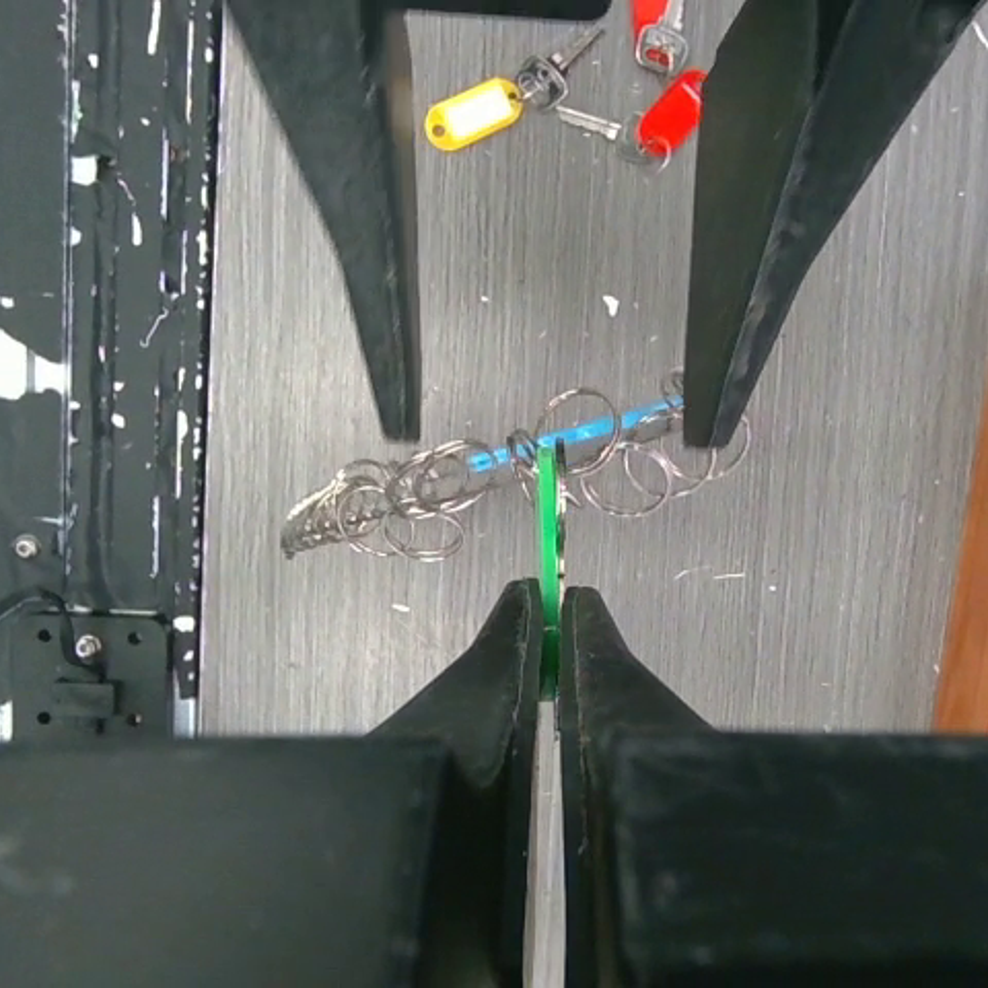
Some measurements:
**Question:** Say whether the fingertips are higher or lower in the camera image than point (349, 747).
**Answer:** The fingertips are higher in the camera image.

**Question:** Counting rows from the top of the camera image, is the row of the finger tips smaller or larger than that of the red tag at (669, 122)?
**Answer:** The row number is larger for the finger tips.

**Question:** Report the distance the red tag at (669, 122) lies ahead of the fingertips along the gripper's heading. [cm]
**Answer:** Around 31.5 cm to go.

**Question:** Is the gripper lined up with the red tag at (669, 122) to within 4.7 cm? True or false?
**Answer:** False.

